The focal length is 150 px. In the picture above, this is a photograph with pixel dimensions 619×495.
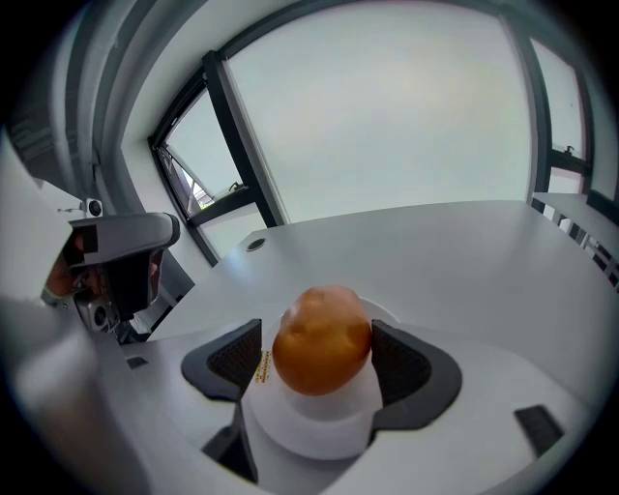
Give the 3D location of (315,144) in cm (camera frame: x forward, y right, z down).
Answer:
(59.7, 2.0, -47.6)

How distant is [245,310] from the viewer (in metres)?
0.203

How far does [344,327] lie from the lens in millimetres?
76

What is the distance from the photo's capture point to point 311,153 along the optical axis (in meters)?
0.625

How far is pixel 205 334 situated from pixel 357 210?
2.483 ft

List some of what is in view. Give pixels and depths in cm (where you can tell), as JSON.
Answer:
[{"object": "small white plate", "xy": [309, 435]}, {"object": "round metal grommet", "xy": [253, 244], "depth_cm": 41.5}]

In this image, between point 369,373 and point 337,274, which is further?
point 337,274

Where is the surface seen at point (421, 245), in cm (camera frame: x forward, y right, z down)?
(20.5, 17.9, -0.3)

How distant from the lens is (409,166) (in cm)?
54.1

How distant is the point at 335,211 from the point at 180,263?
128.5cm

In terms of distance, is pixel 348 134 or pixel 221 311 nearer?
pixel 221 311

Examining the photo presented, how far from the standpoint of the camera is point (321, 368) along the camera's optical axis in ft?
0.210

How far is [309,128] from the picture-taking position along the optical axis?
0.559m

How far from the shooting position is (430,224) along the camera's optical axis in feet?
0.785

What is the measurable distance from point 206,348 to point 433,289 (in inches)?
8.22

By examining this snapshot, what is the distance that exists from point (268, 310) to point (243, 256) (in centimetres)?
22.2

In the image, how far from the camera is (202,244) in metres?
1.174

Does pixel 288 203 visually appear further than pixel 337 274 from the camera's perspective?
Yes
